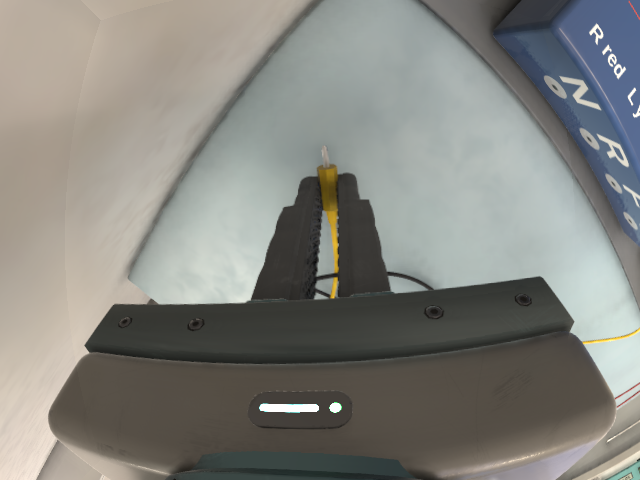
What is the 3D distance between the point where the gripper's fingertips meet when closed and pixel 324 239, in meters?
0.083

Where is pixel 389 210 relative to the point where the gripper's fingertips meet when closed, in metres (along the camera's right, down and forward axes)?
(0.051, 0.006, 0.056)

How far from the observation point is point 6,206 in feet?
0.211

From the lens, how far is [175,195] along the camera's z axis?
0.278 meters

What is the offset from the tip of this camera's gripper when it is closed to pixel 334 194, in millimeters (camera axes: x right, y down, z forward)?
(3, 3, -9)

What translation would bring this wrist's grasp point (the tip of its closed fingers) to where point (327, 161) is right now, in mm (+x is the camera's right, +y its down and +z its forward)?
(-2, -16, -16)

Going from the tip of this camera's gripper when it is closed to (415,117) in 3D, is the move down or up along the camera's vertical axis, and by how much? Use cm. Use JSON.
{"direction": "up", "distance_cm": 6.0}

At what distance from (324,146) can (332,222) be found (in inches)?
1.96

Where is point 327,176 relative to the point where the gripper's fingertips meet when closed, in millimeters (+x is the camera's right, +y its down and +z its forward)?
(-2, -7, -16)

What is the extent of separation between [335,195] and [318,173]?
17 mm

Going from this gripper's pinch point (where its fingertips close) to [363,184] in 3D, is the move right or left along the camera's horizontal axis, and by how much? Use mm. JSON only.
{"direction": "right", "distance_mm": 28}

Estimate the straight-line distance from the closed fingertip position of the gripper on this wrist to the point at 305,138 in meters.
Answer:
0.060

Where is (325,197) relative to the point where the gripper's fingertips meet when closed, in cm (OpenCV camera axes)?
(-0.3, 0.4, -0.8)

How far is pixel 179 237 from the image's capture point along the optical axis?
30.1cm

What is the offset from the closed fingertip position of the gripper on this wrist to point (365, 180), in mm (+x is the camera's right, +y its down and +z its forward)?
(30, -16, 45)

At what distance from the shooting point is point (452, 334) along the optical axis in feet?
0.211

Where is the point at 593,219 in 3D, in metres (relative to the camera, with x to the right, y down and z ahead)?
(0.265, -0.020, 0.236)

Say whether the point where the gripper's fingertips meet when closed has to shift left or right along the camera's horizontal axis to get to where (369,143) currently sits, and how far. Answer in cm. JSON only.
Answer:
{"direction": "right", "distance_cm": 3.1}

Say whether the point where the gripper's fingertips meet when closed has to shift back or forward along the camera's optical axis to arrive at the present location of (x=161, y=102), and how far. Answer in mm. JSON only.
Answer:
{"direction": "back", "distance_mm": 79}
